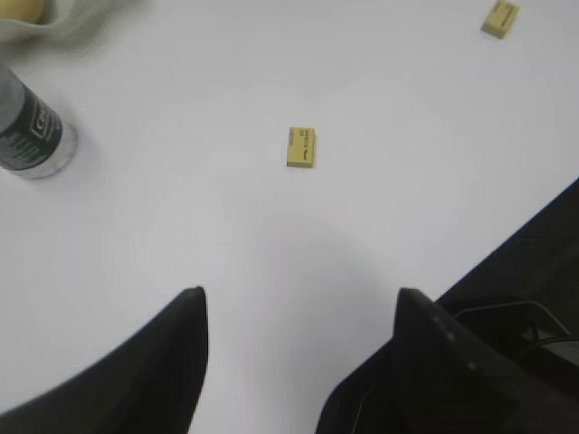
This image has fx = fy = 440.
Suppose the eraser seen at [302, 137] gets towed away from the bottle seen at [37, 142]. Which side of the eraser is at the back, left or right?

Left

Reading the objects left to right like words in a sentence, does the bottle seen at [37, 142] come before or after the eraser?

Before

